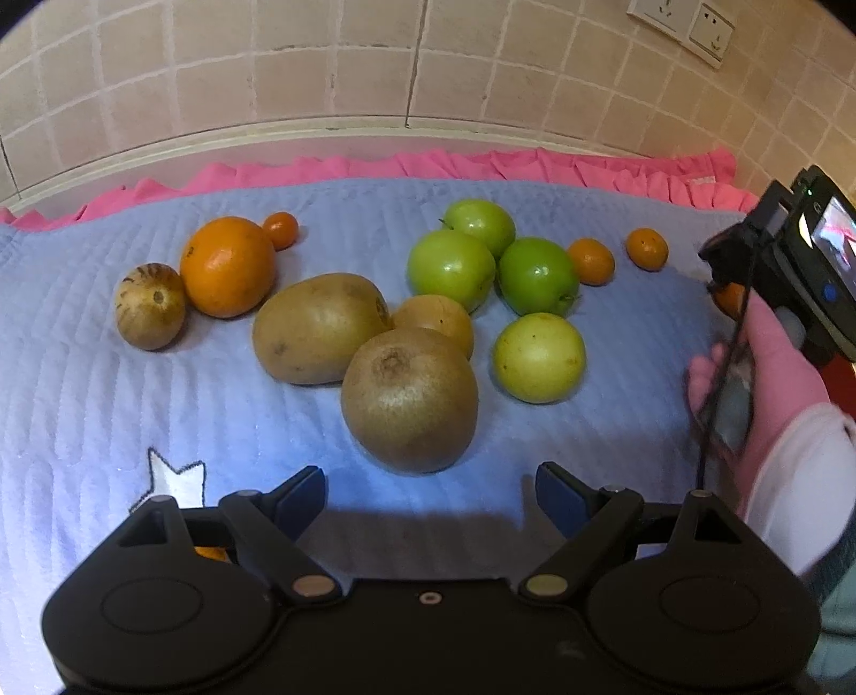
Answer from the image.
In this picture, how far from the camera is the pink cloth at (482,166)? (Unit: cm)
34.7
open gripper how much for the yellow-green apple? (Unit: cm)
4.9
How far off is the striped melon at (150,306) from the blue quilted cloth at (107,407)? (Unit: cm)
5.5
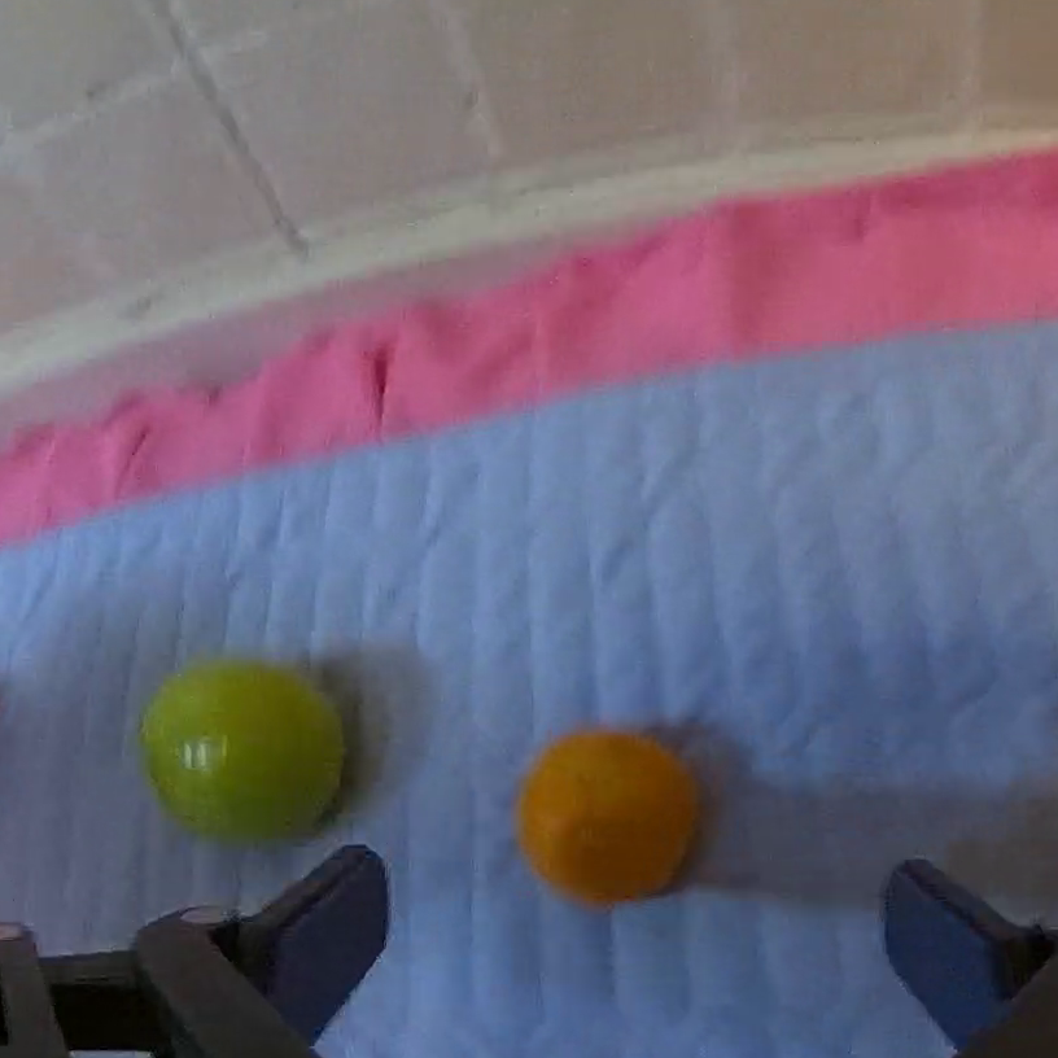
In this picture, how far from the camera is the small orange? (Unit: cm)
19.1
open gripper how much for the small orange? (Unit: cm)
3.8
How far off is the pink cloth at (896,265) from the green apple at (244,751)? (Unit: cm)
22.0
